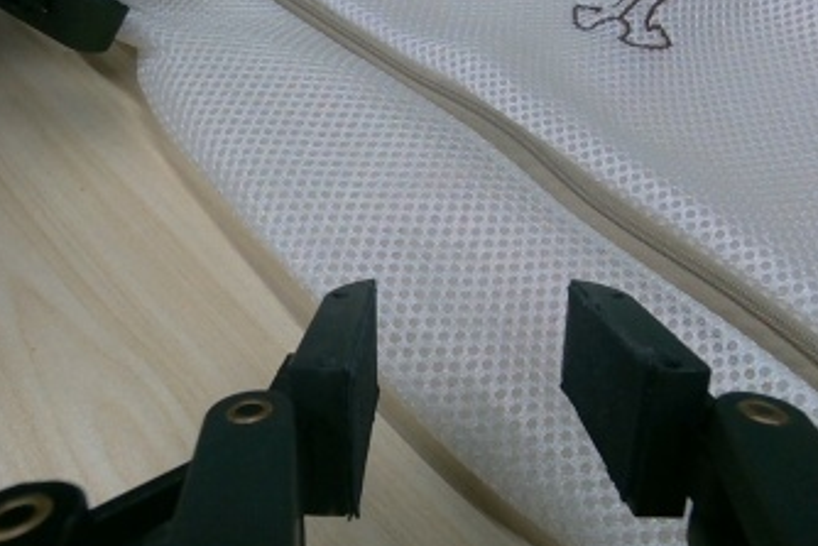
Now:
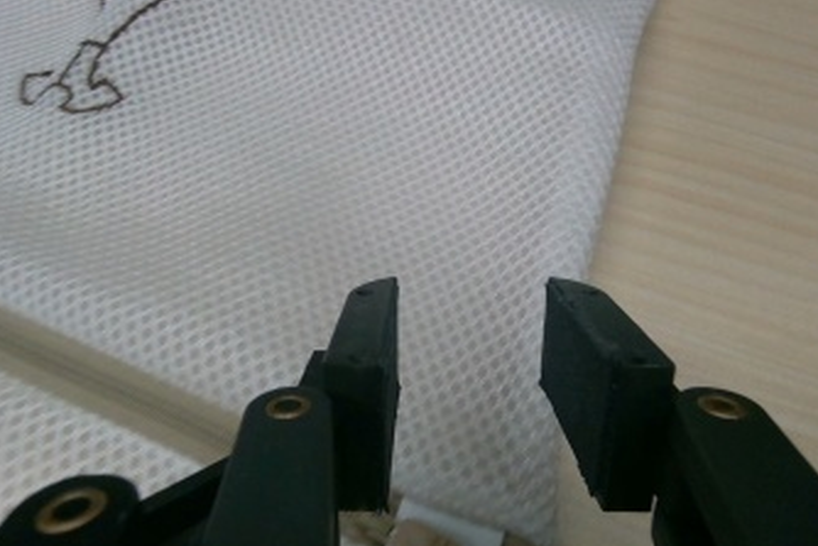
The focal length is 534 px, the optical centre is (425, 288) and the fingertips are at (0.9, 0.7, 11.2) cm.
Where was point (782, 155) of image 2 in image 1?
out of view
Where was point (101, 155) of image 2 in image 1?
[656, 86]
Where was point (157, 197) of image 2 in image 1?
[710, 136]
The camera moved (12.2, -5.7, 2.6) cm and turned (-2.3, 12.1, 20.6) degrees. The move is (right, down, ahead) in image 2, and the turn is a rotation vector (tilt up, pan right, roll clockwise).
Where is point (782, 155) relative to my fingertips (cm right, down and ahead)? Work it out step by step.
Same point in image 1: out of view, so can't triangulate
Depth by eye ≈ 19.3 cm
Right of the camera = (x − centre x) × depth / focal length = (782 − 425) × 19.3 / 534 = 12.9 cm
Down from the camera = (y − centre y) × depth / focal length = (155 − 288) × 19.3 / 534 = -4.8 cm
From the fingertips = (right, down, depth) − fingertips = (12.9, -4.8, 19.3) − (0.9, 0.7, 11.2) = (12.0, -5.5, 8.1) cm
Is that point where the fingertips would close? no
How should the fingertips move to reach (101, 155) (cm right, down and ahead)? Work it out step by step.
Same point in image 1: (656, 86)
Lens distortion: small
Without the rotation = (656, 86) rotated by (2.3, -12.1, -20.6) degrees = (452, 25)
Parallax in x = 452 − 101 = 351 px
Pixels from centre = 452 − 425 = 27 px
Depth = (focal length × move right − pixels from centre × move ahead) / parallax = (534 × 12.2 − 27 × 2.6) / 351 = (6514.8 − 70.2) / 351 = 6444.6 / 351 = 18.4 cm
Right of the camera = (x − centre x) × depth / focal length = (101 − 425) × 18.4 / 534 = -11.2 cm
Down from the camera = (y − centre y) × depth / focal length = (155 − 288) × 18.4 / 534 = -4.6 cm
From the fingertips = (right, down, depth) − fingertips = (-11.2, -4.6, 18.4) − (0.9, 0.7, 11.2) = (-12.1, -5.3, 7.2) cm
Is that point where the fingertips would close? no
